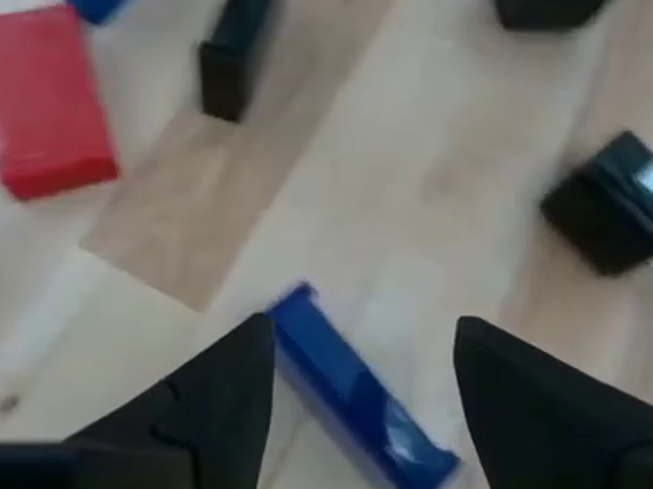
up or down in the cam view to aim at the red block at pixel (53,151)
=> Up in the wrist-cam view.
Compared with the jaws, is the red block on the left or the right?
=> Left, that's it.
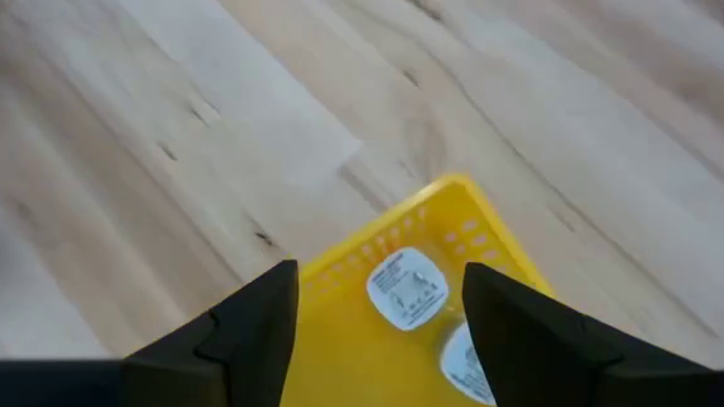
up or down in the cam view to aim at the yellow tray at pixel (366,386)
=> Down in the wrist-cam view.
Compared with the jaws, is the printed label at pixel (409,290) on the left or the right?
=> Right, that's it.
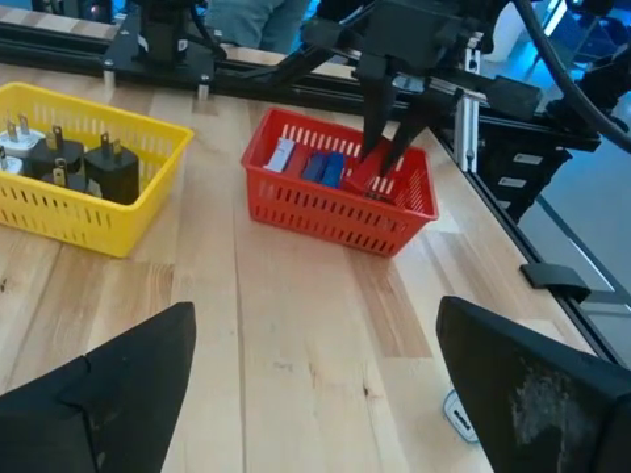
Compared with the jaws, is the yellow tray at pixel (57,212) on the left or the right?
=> Left, that's it.
